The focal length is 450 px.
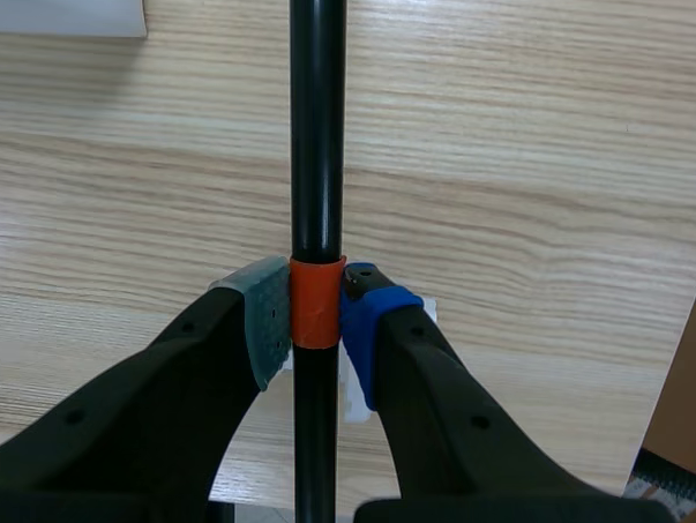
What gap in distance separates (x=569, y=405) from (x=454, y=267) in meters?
0.097

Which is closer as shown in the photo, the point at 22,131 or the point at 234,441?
the point at 22,131

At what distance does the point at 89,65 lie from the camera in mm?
191

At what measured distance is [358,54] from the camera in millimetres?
181

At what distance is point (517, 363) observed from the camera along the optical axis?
21.9cm

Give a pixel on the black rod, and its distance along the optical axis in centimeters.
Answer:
[319,129], 10.2 centimeters

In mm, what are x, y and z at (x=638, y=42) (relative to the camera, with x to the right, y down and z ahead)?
(113, -85, 170)

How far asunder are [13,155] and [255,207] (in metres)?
0.113

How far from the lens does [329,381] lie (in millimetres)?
118

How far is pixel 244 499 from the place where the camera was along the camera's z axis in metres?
0.263

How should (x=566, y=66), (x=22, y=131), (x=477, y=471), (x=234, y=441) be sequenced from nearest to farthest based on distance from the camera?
(x=477, y=471) → (x=566, y=66) → (x=22, y=131) → (x=234, y=441)

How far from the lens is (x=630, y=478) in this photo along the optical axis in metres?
0.241

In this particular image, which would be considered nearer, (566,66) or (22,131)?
(566,66)

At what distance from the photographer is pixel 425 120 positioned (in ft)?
0.611

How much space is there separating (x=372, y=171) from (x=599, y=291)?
0.388 feet

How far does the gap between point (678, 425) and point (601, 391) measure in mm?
53

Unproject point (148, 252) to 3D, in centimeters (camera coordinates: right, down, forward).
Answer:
(-9.5, -0.4, 21.7)

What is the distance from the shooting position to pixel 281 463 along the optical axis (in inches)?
9.92
